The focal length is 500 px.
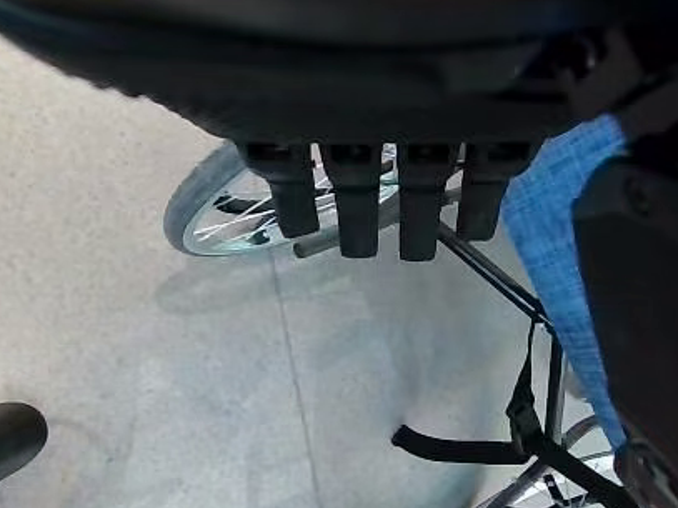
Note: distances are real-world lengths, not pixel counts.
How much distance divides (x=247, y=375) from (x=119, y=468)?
0.188 m

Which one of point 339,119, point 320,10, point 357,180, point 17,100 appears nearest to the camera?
point 320,10

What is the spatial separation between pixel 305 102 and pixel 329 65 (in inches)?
0.45

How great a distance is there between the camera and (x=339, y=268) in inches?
25.30

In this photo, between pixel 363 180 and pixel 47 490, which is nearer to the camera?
pixel 363 180

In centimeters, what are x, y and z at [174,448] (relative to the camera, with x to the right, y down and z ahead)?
(-20.4, 24.4, 63.6)

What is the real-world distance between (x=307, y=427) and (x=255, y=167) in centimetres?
59.7

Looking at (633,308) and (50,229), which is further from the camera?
(50,229)

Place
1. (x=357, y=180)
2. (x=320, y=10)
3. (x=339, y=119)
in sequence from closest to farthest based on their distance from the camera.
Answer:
1. (x=320, y=10)
2. (x=339, y=119)
3. (x=357, y=180)

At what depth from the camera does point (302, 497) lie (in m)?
0.684

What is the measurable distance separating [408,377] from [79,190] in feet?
1.458

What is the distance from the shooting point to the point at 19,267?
57.8cm

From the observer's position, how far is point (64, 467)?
61.5 centimetres

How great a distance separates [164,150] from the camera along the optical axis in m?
0.568

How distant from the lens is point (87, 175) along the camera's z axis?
569 millimetres

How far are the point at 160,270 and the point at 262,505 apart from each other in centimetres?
34.6

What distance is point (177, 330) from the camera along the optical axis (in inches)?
23.94

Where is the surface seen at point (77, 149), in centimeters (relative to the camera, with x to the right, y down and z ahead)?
(-26.2, -10.3, 56.6)

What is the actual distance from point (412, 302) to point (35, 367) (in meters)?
0.438

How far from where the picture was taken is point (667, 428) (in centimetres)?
7.0

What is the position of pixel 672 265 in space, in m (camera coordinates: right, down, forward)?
(0.042, 0.001, 0.060)

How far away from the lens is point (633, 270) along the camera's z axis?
2.57 inches

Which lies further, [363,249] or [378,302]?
[378,302]
